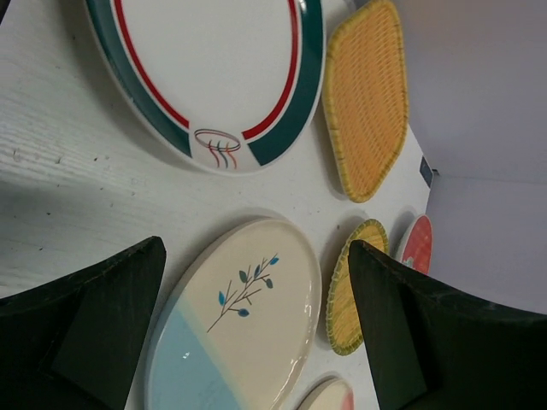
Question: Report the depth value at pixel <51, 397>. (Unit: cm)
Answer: 7.7 cm from the camera.

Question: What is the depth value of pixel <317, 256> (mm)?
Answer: About 377 mm.

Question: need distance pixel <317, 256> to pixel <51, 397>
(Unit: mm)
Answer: I'd say 319 mm.

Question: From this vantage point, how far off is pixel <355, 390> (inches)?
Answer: It's about 21.0 in away.

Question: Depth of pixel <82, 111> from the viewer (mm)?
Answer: It's 169 mm away.

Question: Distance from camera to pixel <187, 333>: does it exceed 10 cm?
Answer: Yes.

